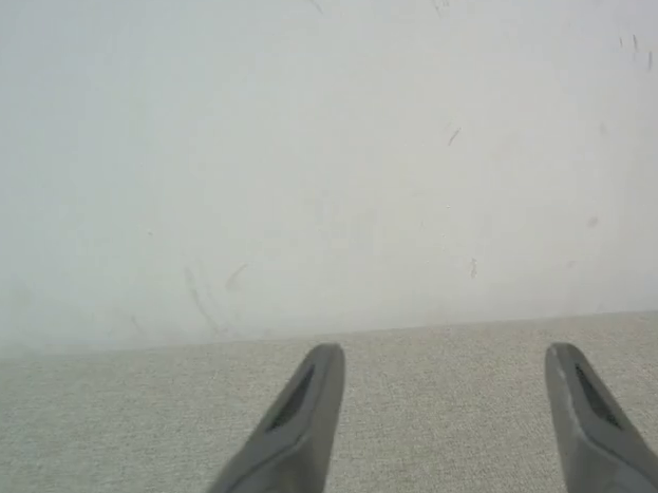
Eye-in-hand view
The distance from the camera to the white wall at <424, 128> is 0.459 m.
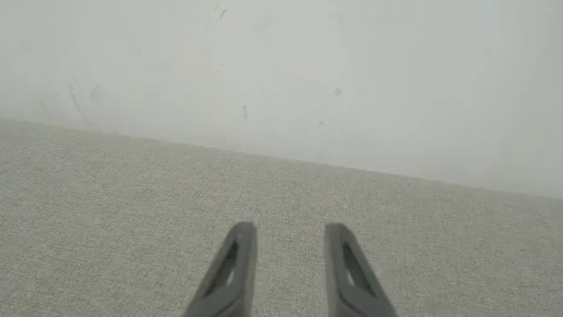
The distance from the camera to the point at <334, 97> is 0.552 m.
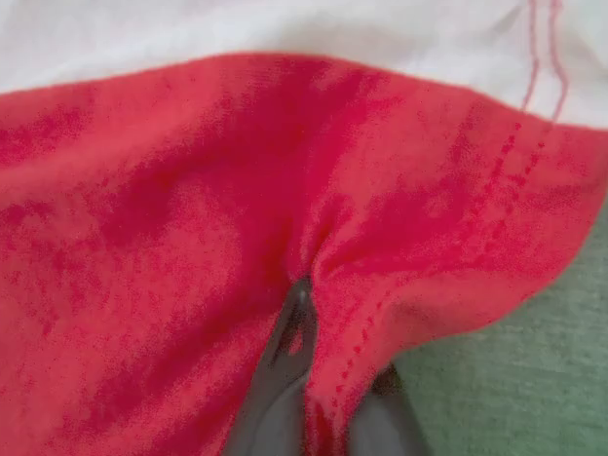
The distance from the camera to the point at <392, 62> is 0.098 m.
